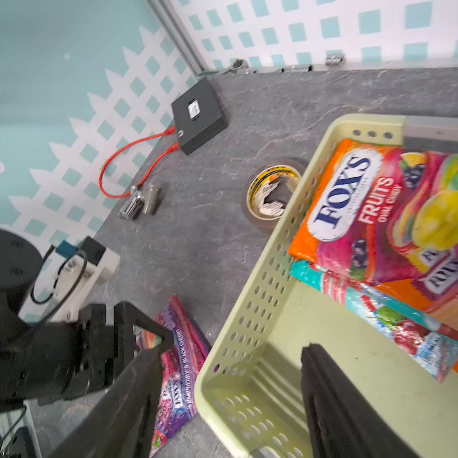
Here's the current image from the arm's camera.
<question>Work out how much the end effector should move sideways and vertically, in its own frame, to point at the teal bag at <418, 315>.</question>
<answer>13.2 cm to the right / 4.9 cm down.</answer>
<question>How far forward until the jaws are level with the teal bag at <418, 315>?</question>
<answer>7.3 cm.</answer>
